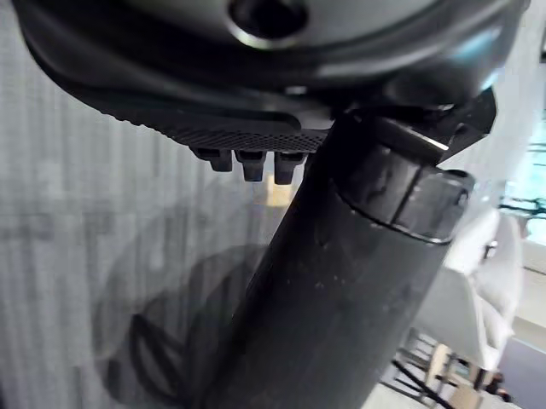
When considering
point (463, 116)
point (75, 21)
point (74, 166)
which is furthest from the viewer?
point (74, 166)

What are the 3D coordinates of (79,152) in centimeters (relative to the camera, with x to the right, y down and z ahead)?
(-44.3, -14.3, 55.5)

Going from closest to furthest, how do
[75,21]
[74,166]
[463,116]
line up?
[75,21] < [463,116] < [74,166]

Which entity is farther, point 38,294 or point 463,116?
point 38,294

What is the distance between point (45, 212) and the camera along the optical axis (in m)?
0.540

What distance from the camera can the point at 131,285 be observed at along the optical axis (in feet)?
2.277

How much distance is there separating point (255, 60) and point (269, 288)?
0.045 metres

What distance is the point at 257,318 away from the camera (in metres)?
0.058

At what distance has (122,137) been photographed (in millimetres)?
598

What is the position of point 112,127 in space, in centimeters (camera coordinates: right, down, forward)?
(-39.0, -20.8, 58.1)

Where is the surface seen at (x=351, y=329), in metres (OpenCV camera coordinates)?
(0.014, 0.022, 0.052)

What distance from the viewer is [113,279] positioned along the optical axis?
0.660m

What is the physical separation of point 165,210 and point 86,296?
0.918 ft

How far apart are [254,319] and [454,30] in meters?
0.063

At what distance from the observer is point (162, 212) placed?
0.698 metres

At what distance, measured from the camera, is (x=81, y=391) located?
0.674 m

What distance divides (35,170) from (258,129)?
678 mm

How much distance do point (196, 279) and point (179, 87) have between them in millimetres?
851

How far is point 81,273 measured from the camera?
611mm

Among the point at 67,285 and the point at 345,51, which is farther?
the point at 67,285

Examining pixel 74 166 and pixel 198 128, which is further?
pixel 74 166

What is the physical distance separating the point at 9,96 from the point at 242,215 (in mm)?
601

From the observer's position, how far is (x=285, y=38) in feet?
0.128
